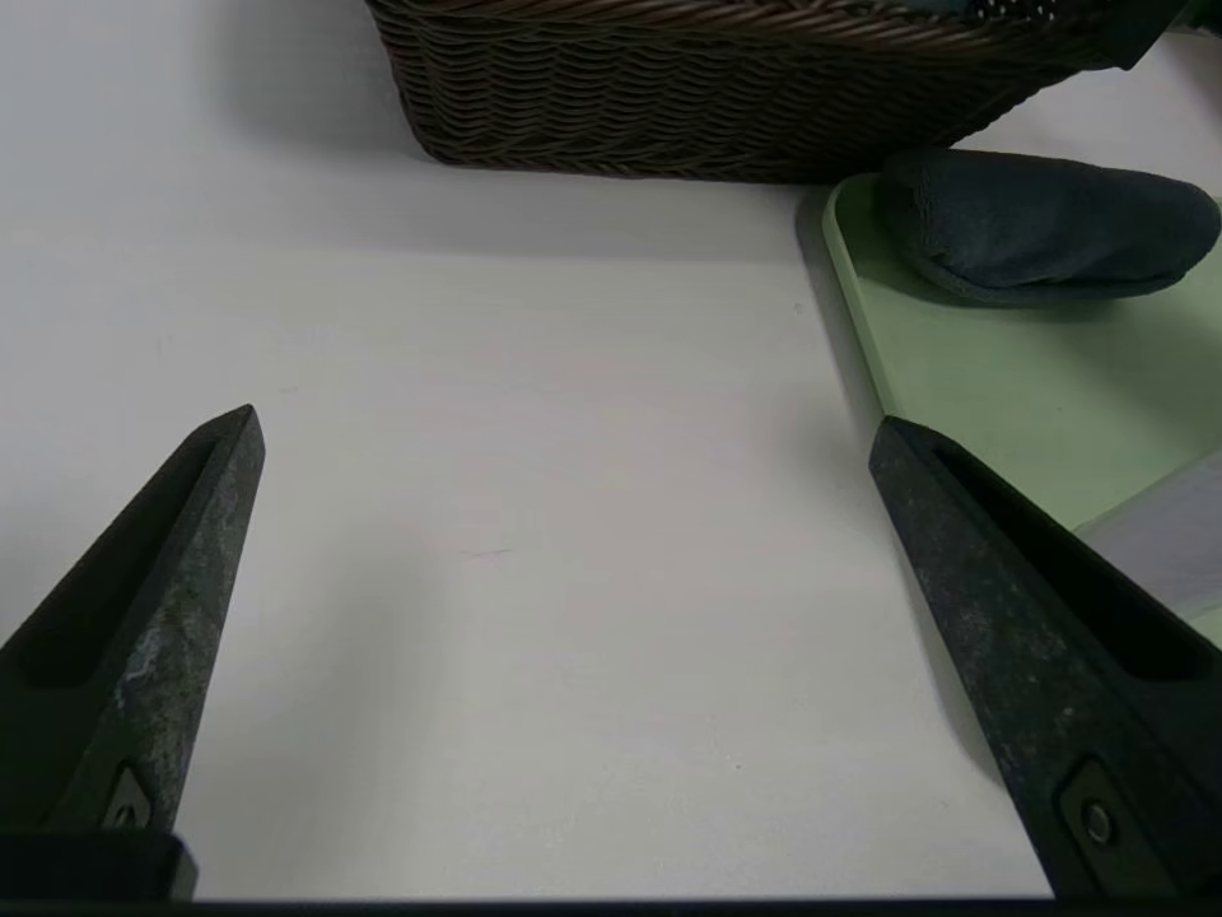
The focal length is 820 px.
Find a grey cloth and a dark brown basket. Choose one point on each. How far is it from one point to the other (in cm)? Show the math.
Grey cloth: at (1018, 227), depth ≈ 31.1 cm
Dark brown basket: at (747, 91), depth ≈ 30.5 cm
Offset across the image ≈ 11.6 cm
Depth offset = 31.1 − 30.5 = 0.6 cm
Straight-line distance = √(offset across the image² + depth offset²) = √(11.6² + 0.6²) = 11.6 cm
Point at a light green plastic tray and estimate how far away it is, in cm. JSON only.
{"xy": [1087, 392], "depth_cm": 32.6}
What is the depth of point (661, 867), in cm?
21.9
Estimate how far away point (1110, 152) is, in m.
0.422
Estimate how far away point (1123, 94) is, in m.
0.451
